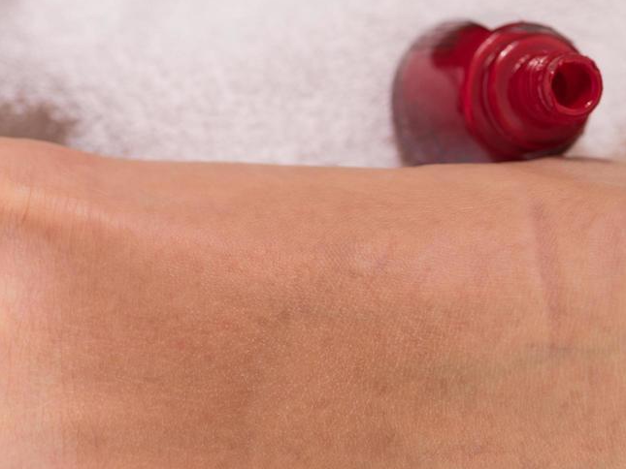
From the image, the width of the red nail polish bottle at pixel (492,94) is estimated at 1.1 inches.
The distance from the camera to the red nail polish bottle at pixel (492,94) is 12.6 inches.
